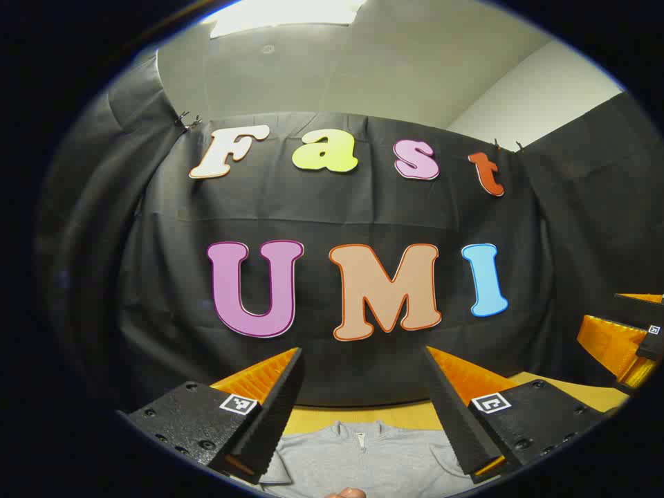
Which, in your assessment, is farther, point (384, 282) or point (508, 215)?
point (508, 215)

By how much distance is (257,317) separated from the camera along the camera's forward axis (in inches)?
22.75

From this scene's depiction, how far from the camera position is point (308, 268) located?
2.006 feet

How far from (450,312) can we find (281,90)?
2589 mm

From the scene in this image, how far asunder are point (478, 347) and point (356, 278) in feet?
1.624

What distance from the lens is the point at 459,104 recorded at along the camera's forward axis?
164.2 centimetres

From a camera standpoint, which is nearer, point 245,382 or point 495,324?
point 245,382

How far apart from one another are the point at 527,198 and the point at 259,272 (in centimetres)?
124.3

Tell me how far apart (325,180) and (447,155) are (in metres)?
0.579

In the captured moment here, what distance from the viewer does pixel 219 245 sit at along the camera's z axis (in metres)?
0.623

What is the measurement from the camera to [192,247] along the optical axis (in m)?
0.618

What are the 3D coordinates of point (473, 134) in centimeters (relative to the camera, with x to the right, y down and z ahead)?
(141.7, -138.7, 166.0)

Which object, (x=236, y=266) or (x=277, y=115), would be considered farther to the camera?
(x=277, y=115)

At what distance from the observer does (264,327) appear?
22.52 inches

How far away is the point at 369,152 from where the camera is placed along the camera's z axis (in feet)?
2.499

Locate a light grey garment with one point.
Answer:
[363, 460]

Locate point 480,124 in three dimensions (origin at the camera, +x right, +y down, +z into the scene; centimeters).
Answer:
(145.8, -148.4, 154.1)

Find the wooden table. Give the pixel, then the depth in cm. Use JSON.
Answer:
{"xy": [405, 415], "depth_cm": 45.0}

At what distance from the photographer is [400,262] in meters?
0.621
